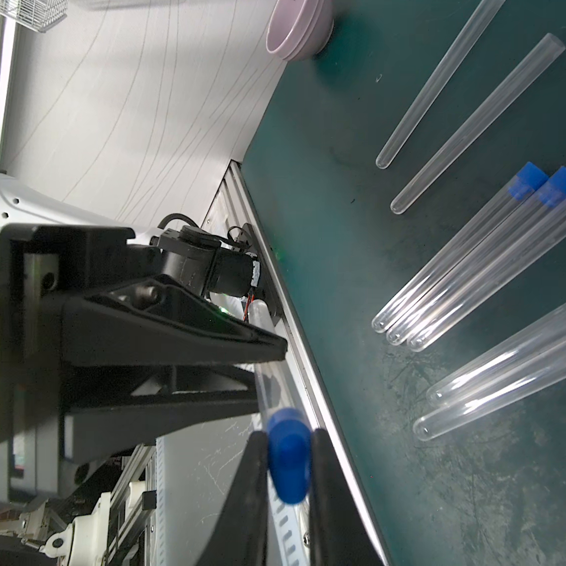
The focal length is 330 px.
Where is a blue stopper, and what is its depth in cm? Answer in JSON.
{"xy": [287, 430], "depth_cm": 8.6}
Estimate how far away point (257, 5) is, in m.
0.55
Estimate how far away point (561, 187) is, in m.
0.20
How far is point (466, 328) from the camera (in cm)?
23.1
